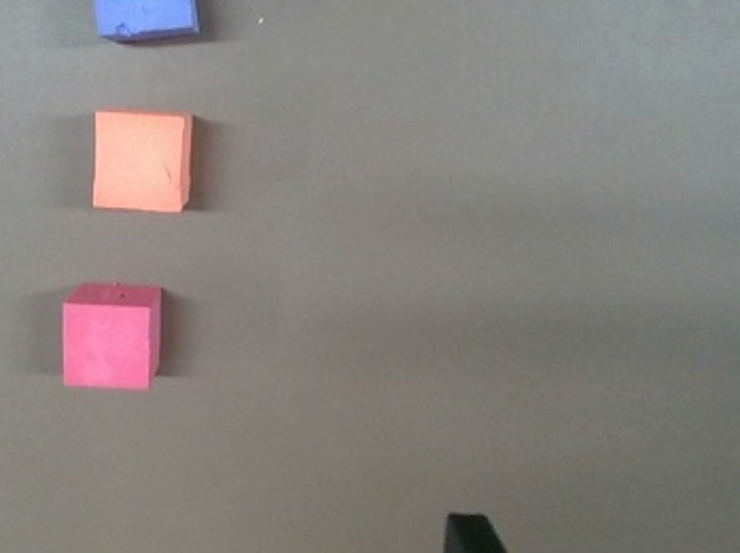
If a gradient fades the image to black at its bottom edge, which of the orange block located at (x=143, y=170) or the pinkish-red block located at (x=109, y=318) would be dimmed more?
The pinkish-red block.
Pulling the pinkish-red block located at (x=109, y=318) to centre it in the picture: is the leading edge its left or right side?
Right.
